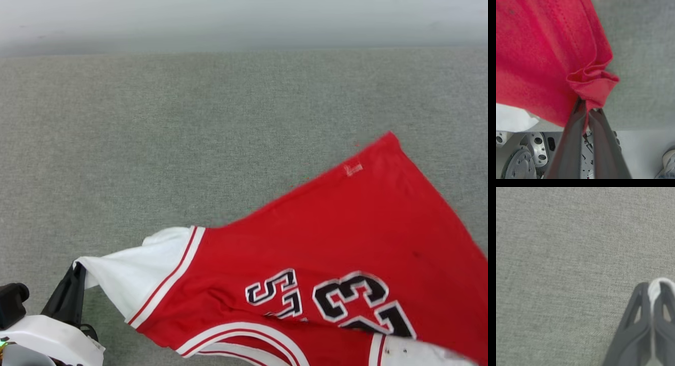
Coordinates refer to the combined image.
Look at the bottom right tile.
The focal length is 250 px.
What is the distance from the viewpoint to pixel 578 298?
16.5 cm

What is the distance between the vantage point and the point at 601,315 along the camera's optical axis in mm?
158

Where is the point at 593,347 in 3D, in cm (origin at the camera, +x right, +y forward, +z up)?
(0.5, 14.8, -4.1)

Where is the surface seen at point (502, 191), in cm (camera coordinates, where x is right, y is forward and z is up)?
(-6.2, 21.9, 6.6)

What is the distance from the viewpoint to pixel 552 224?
19.9 cm

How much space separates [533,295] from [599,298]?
3.9cm

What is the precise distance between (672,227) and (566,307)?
0.108 m

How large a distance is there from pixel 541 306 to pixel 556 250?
0.042 metres

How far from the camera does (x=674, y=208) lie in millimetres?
214

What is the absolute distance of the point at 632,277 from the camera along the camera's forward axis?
0.172m

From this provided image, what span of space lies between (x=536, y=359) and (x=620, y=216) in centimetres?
12.2

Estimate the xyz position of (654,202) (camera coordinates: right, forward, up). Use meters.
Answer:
(0.060, 0.217, 0.067)

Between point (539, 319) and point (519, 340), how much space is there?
1.5 centimetres

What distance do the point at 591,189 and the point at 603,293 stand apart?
4.07 inches

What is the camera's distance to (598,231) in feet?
0.639

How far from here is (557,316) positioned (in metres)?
0.158

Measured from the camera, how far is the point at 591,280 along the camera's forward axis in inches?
6.74

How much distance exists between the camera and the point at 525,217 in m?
0.202
